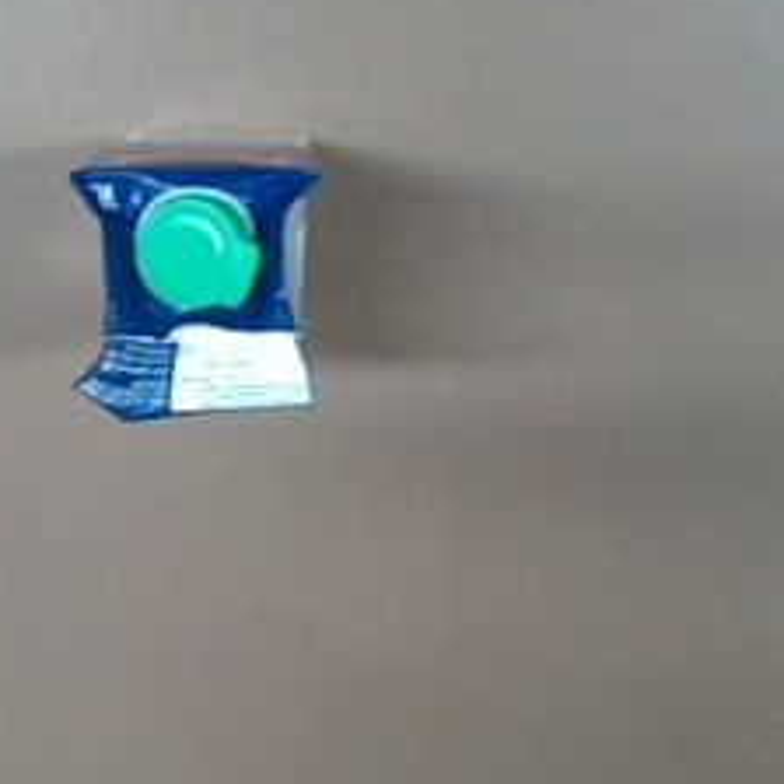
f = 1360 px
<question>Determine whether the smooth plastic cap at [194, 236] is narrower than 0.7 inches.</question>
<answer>No</answer>
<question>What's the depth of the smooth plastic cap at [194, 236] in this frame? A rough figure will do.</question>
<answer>Measured from the camera, the smooth plastic cap at [194, 236] is 15 inches away.</answer>
